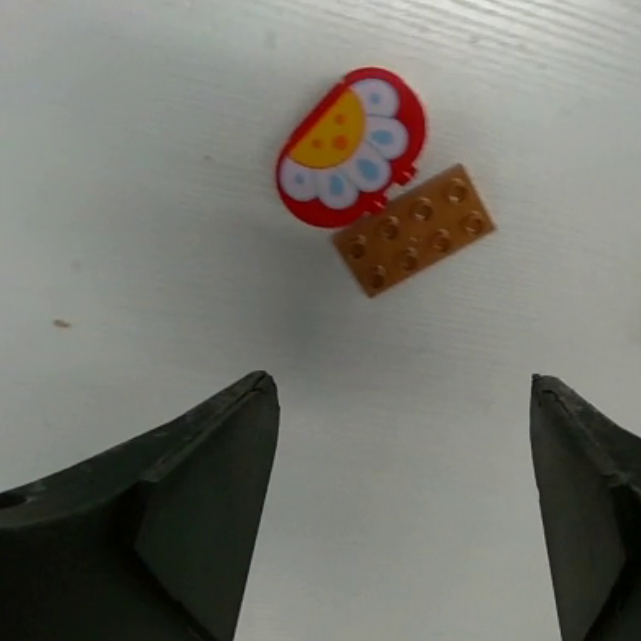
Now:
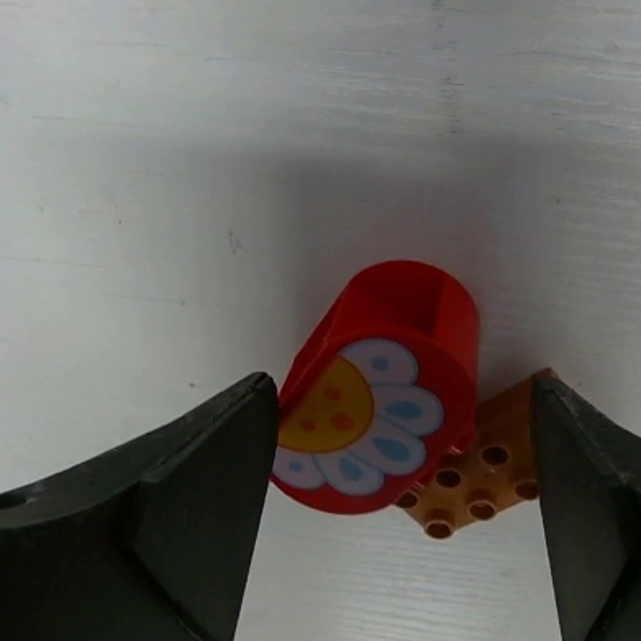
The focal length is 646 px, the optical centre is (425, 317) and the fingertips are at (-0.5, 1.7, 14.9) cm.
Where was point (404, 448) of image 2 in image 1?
[375, 167]
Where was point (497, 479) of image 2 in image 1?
[420, 234]
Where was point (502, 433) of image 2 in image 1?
[428, 196]
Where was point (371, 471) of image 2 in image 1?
[348, 188]
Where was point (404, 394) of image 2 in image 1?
[383, 123]
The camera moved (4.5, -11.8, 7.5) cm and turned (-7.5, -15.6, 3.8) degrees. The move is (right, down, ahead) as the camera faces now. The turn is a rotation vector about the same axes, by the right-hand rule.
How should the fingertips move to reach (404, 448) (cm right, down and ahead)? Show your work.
Same point in image 1: (375, 167)
Lens distortion: small
With the camera's turn undone = (375, 167) rotated by (7.5, 15.6, -3.8) degrees = (541, 69)
Disparity in y = 69 - 448 = -379 px
Pixels from centre = 69 - 317 = -248 px
Depth = (focal length * move down - pixels from centre * move ahead) / disparity = (646 * (-11.8) - (-248) * 7.5) / (-379) = (-7622.8 - (-1860)) / (-379) = -5762.8 / (-379) = 15.2 cm
Right of the camera = (x - centre x) * depth / focal length = (404 - 425) * 15.2 / 646 = -0.5 cm
Down from the camera = (y - centre y) * depth / focal length = (448 - 317) * 15.2 / 646 = 3.1 cm
From the fingertips = (right, down, depth) - fingertips = (-0.5, 3.1, 15.2) - (-0.5, 1.7, 14.9) = (0.0, 1.4, 0.3) cm
Would closing now pinch that exact spot? maybe
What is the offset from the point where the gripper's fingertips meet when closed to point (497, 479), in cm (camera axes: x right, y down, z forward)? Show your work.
Same point in image 1: (420, 234)
Lens distortion: small
With the camera's turn undone = (420, 234) rotated by (7.5, 15.6, -3.8) degrees = (593, 135)
Disparity in y = 135 - 479 = -344 px
Pixels from centre = 135 - 317 = -182 px
Depth = (focal length * move down - pixels from centre * move ahead) / disparity = (646 * (-11.8) - (-182) * 7.5) / (-344) = (-7622.8 - (-1365)) / (-344) = -6257.8 / (-344) = 18.2 cm
Right of the camera = (x - centre x) * depth / focal length = (497 - 425) * 18.2 / 646 = 2.0 cm
Down from the camera = (y - centre y) * depth / focal length = (479 - 317) * 18.2 / 646 = 4.6 cm
From the fingertips = (right, down, depth) - fingertips = (2.0, 4.6, 18.2) - (-0.5, 1.7, 14.9) = (2.5, 2.9, 3.3) cm
Would closing now pinch that exact spot? no
